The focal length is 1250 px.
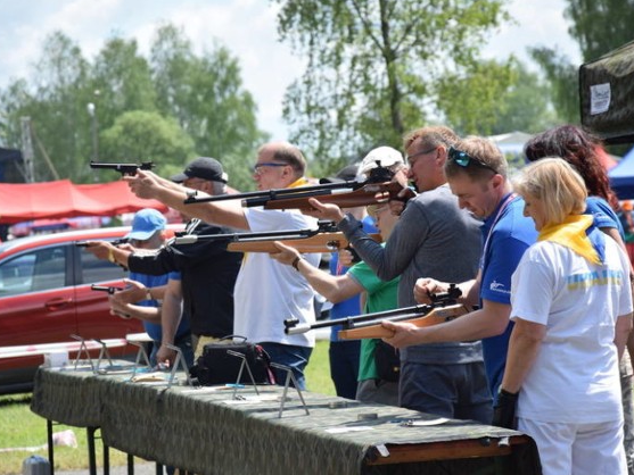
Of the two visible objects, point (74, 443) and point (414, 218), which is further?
point (74, 443)

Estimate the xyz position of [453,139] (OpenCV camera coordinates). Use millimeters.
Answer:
(589, -424, 5398)

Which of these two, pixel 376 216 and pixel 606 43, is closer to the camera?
pixel 376 216

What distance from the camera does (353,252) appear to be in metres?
6.08

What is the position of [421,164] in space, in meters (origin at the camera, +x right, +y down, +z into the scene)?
(0.46, -0.32, 5.47)

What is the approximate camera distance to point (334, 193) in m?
5.75

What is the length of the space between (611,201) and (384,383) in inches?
51.2

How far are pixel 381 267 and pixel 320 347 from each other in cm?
1106

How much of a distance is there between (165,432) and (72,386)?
152cm

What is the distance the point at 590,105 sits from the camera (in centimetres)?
669

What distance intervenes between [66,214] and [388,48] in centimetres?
950

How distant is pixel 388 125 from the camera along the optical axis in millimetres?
28027

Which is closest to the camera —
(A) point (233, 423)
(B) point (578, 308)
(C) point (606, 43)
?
(B) point (578, 308)

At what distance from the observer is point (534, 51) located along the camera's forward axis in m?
51.8

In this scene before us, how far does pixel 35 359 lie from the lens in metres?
12.5

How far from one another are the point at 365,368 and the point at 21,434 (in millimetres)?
5798

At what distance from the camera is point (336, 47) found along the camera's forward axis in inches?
1087

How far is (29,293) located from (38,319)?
298 millimetres

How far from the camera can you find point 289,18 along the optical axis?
27712 mm

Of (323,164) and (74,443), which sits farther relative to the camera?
(323,164)

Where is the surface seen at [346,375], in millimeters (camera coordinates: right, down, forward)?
(166, 775, 7017)

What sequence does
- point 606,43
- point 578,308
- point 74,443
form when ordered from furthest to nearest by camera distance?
point 606,43 → point 74,443 → point 578,308

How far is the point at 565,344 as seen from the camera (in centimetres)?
421
